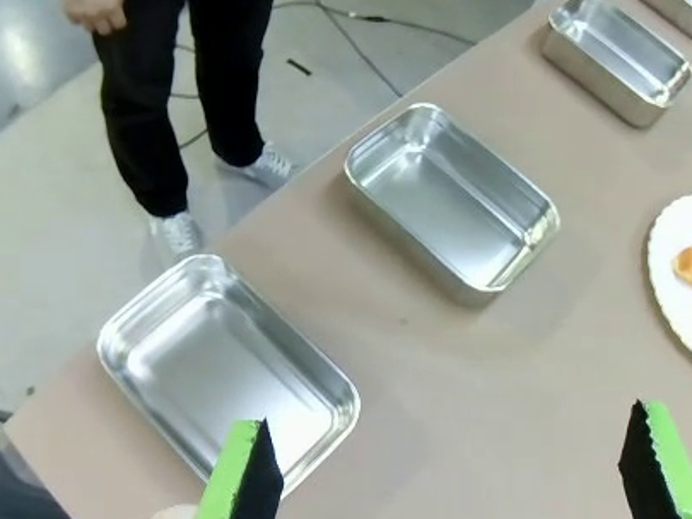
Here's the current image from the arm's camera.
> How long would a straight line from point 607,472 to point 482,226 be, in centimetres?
It's about 26.1 cm.
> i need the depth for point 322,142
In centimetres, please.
The camera is 171.4 cm from point 322,142.
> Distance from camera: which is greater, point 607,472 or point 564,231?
Point 564,231 sits farther back.
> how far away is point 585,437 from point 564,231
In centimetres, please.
Estimated: 21.2 cm.
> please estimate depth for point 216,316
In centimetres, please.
The camera is 50.7 cm from point 216,316.
